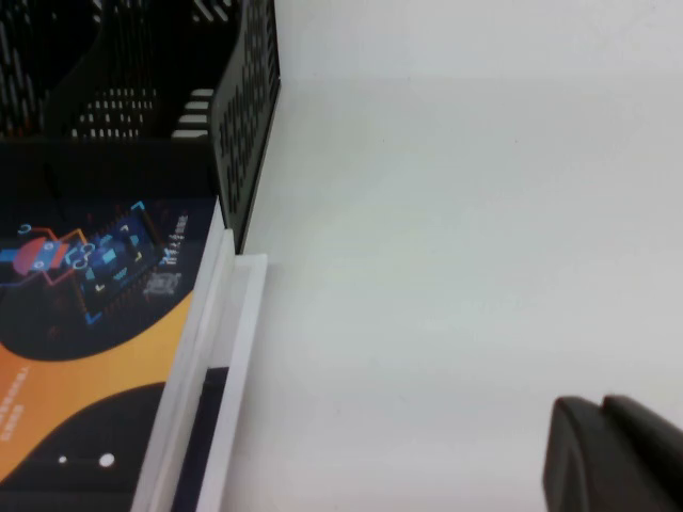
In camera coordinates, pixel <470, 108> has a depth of 54 cm.
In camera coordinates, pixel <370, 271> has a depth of 38 cm.
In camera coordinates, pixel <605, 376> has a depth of 32 cm.
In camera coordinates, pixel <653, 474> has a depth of 9 cm.
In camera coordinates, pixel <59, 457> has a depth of 24 cm.
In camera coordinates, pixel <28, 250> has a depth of 33 cm.
